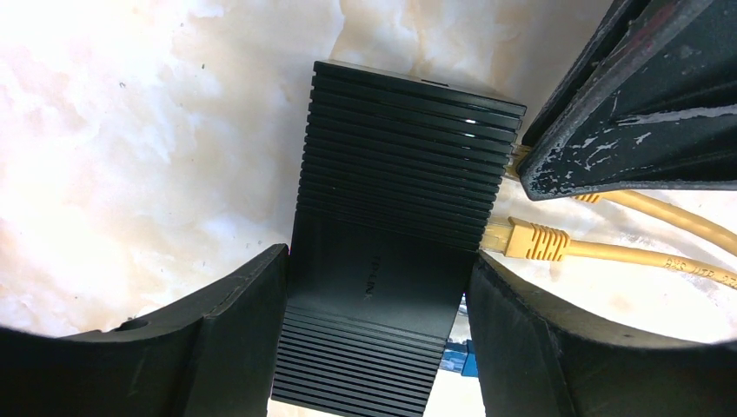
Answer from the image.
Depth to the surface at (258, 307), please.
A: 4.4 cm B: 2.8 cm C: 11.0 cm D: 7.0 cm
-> C
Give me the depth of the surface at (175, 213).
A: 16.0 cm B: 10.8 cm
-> A
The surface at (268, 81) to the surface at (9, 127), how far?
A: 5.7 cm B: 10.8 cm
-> B
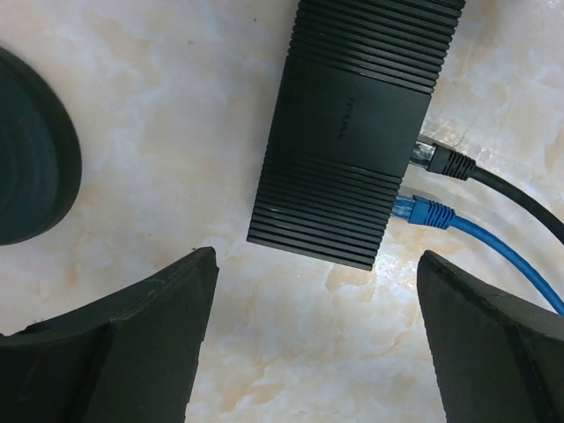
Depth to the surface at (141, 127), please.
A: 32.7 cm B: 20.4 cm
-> B
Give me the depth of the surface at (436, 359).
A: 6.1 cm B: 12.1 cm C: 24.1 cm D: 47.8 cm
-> B
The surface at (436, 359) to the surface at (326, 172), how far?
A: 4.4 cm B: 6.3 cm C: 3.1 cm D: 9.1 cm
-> D
